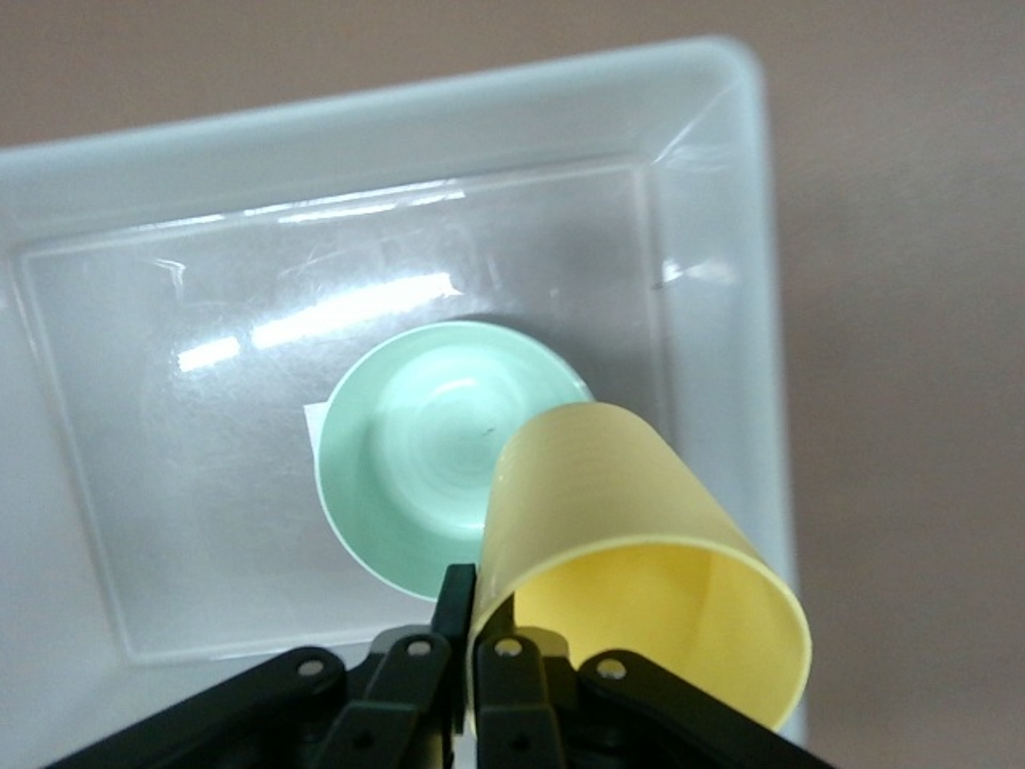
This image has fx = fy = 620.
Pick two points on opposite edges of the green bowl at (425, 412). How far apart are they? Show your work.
Real span ≈ 11.7 cm
Edges: (351, 551), (508, 329)
Apparent span = √((508 - 351)² + (551 - 329)²) = 272 px
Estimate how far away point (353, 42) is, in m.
0.27
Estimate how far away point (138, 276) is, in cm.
28.6
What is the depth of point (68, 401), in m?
0.30
